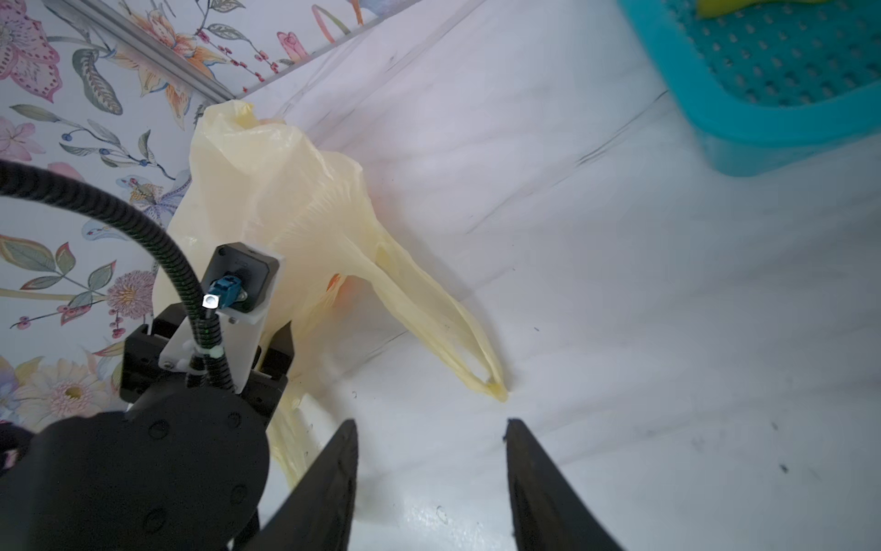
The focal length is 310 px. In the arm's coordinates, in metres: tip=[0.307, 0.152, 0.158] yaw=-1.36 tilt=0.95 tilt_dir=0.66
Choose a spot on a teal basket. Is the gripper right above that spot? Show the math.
Teal basket: at (772, 73)
Spot straight below the gripper: (540, 412)
Offset right in the picture ≈ 0.161 m
Offset up in the picture ≈ 0.185 m
Picture right, in the arm's axes = (cos(yaw), sin(yaw)) = (cos(-1.36), sin(-1.36)) = (0.209, -0.978)
Picture up, in the arm's axes = (-sin(yaw), cos(yaw)) = (0.978, 0.209)
Move = offset right * picture right + offset up * picture up = 0.161 * (0.209, -0.978) + 0.185 * (0.978, 0.209) = (0.215, -0.119) m
New position = tip + move = (0.307, 0.152) + (0.215, -0.119) = (0.522, 0.033) m
Length of the move = sqrt(0.215^2 + (-0.119)^2) = 0.246 m
Lined up (within 0.02 m)? 0.246 >= 0.02, so no
